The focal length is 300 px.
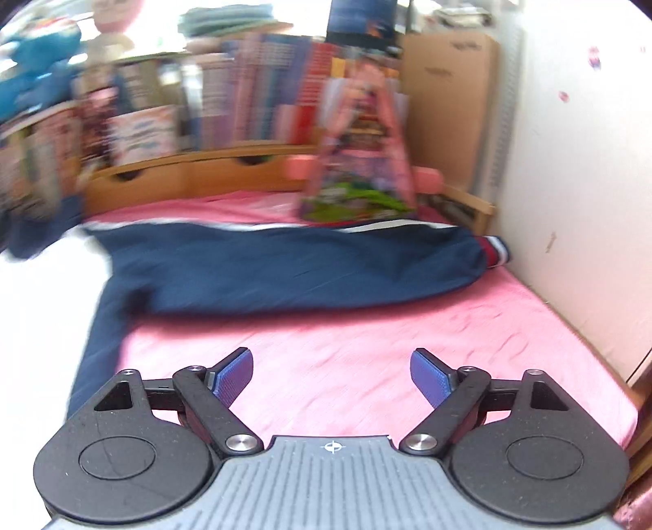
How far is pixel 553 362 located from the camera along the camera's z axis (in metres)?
0.229

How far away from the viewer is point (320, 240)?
13.94 inches

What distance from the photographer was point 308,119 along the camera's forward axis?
1.696ft

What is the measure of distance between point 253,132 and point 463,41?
0.398m

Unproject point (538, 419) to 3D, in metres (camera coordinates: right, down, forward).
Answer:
(0.049, 0.033, 0.055)

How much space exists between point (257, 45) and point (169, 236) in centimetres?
37.6

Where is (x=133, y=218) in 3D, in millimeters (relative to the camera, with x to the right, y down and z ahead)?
(-338, -104, 428)

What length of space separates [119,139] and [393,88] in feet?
1.493

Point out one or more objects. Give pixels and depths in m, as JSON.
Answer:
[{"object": "bare pink towel", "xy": [367, 351], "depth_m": 0.237}, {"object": "pink display house", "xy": [359, 163], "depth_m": 0.388}, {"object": "white wall", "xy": [583, 163], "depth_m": 0.237}]

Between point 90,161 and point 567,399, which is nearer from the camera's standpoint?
point 567,399

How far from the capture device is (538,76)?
255mm

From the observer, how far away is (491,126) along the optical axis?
352mm

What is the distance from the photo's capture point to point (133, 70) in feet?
1.247

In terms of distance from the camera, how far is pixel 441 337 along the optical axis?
0.835ft

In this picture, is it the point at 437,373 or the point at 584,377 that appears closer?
the point at 437,373

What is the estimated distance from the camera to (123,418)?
0.055 metres

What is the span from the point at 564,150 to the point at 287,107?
18.21 inches

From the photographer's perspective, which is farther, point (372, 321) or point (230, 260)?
point (230, 260)
